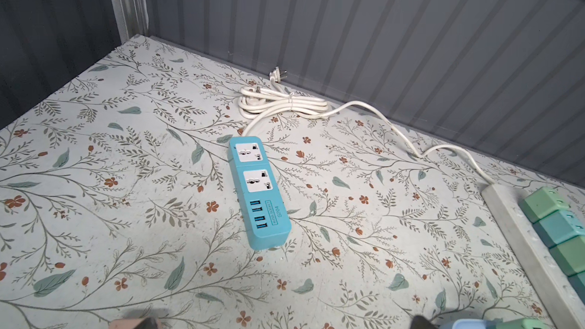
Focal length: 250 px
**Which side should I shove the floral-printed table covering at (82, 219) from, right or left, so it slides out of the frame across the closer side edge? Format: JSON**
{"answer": "right"}

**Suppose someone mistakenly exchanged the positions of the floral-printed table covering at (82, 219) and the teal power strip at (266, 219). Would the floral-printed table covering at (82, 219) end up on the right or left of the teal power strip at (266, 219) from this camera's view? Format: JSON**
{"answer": "right"}

